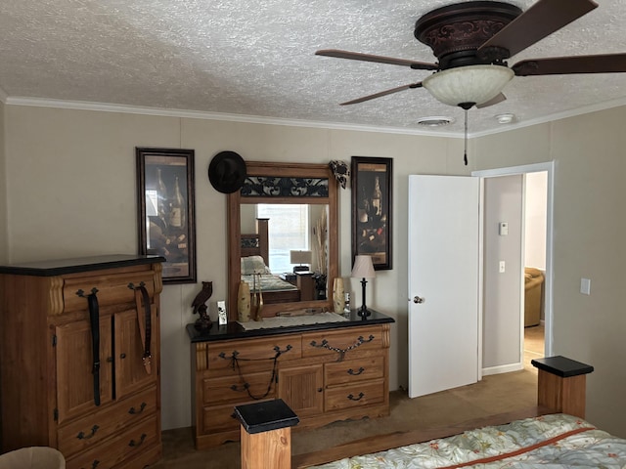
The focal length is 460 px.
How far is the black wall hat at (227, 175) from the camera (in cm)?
360.9
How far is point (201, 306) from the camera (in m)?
3.502
